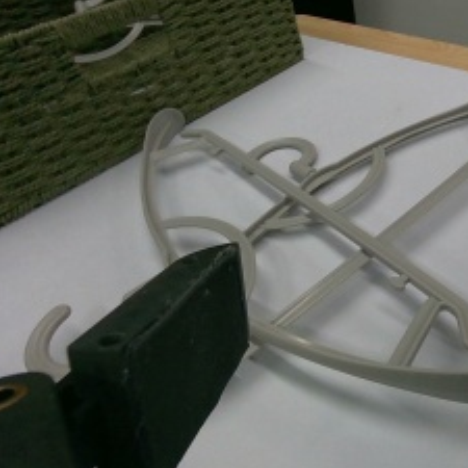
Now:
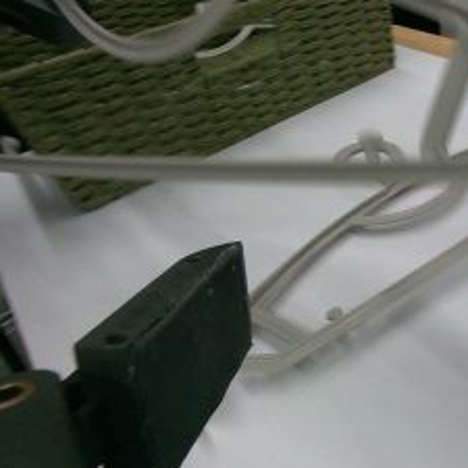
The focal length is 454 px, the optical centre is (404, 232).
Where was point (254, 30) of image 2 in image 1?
[146, 28]
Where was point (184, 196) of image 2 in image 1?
[81, 216]
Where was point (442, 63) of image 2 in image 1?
[353, 52]
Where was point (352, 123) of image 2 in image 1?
[263, 121]
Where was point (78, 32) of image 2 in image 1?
out of view
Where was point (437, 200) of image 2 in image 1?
[356, 193]
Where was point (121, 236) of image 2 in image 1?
[9, 268]
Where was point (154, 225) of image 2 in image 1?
[48, 252]
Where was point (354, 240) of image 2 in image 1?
[272, 244]
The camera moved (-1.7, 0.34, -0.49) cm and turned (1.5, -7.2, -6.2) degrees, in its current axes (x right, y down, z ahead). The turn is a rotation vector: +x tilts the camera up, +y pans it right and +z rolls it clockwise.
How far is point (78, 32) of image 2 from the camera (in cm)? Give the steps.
In image 1: out of view, so can't triangulate
Estimated depth: about 23.7 cm
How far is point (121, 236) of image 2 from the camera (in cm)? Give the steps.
In image 1: (9, 268)
Lens distortion: too large to triangulate
Estimated depth: about 36.7 cm
